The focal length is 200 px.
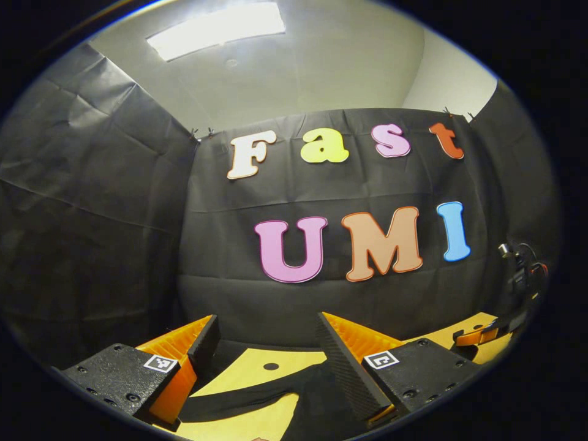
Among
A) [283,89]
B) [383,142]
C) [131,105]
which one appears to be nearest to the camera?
[131,105]

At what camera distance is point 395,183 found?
746mm

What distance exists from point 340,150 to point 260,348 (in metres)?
1.06

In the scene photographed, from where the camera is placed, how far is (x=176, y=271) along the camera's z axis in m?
0.79

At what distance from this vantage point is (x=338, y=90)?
1.66 metres

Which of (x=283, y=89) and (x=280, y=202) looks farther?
(x=283, y=89)

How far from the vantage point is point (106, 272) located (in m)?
0.36

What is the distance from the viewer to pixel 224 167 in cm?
95.0

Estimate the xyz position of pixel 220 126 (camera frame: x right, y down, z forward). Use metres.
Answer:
(-0.924, -1.422, 2.146)

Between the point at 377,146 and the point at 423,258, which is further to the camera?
the point at 377,146

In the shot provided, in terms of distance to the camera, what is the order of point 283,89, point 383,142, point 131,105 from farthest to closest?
1. point 283,89
2. point 383,142
3. point 131,105

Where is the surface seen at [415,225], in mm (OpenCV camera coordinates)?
(506, 22, 689)

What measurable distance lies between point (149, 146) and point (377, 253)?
41.78 inches

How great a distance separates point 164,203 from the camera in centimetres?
72.3

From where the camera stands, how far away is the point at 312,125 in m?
0.91

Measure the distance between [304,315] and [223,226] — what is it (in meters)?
0.57

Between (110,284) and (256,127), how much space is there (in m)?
1.11

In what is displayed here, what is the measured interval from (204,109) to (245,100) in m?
0.51

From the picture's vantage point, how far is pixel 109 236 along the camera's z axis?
40.2 centimetres

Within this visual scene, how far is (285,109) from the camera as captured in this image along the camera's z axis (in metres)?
1.98

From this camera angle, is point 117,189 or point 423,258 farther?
point 423,258

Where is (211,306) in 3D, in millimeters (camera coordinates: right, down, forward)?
(-359, 443, 733)

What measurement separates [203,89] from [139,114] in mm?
1492
